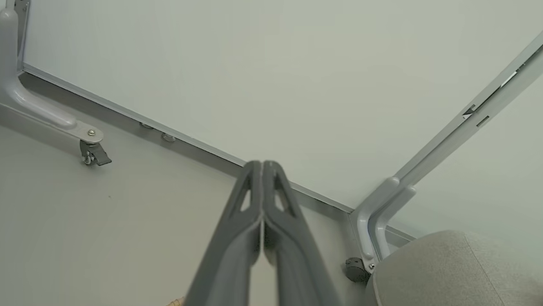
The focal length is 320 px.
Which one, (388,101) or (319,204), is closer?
(388,101)

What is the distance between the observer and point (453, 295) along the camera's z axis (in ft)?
1.80

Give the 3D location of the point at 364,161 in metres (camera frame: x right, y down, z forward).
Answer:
(0.245, 0.021, 0.852)

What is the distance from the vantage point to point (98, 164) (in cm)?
63.2

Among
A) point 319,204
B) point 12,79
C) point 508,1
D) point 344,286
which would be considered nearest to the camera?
point 12,79

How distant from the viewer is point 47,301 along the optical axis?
17.77 inches

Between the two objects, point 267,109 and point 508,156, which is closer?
point 267,109

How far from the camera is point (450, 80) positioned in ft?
2.38

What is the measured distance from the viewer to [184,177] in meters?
0.79

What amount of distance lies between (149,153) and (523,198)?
1071mm

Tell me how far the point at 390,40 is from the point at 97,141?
0.64 m

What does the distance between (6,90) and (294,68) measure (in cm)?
56.5

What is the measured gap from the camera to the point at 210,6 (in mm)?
608

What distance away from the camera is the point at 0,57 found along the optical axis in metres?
0.51

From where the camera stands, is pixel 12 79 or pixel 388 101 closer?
pixel 12 79

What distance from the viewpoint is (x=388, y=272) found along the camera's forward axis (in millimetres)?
692

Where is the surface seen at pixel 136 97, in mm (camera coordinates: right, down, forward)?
(-312, -128, 715)

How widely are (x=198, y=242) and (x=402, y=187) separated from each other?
0.58 m

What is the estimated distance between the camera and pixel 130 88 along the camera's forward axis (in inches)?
27.66

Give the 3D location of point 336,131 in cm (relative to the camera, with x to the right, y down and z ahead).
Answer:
(16.1, -5.3, 79.3)

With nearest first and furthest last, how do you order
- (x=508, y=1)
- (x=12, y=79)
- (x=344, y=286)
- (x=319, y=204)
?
(x=12, y=79), (x=508, y=1), (x=344, y=286), (x=319, y=204)

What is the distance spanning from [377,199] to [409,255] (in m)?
0.26

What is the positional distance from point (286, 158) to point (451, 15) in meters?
0.47
